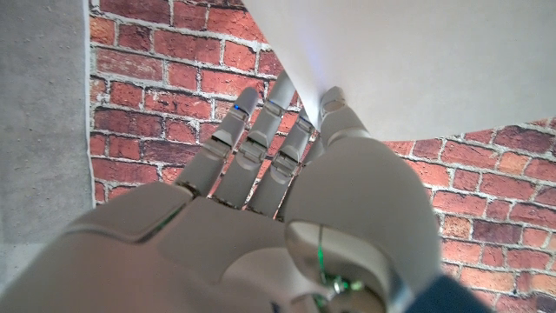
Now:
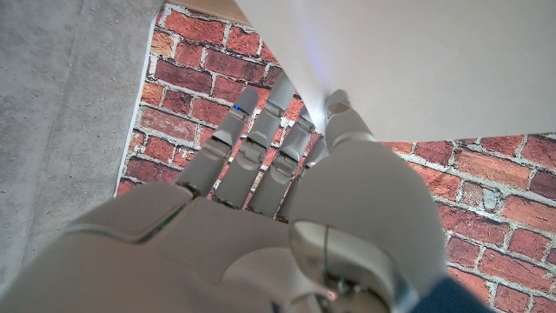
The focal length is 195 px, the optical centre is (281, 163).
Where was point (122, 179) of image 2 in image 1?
[91, 133]
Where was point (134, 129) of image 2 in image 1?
[91, 76]
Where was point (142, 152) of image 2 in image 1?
[108, 101]
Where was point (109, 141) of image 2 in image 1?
[64, 89]
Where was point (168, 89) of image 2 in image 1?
[121, 23]
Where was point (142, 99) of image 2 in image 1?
[92, 39]
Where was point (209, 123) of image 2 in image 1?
[176, 57]
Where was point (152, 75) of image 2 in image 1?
[97, 7]
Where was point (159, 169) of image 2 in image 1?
[131, 117]
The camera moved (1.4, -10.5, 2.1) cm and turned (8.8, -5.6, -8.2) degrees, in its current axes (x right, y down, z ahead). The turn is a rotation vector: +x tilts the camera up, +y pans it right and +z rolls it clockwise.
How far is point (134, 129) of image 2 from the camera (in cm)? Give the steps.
In image 1: (91, 76)
Lens distortion: small, but non-square pixels can throw off triangulation
Depth: about 58.8 cm
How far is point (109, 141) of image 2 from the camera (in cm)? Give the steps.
In image 1: (64, 89)
Lens distortion: small, but non-square pixels can throw off triangulation
Depth: about 54.0 cm
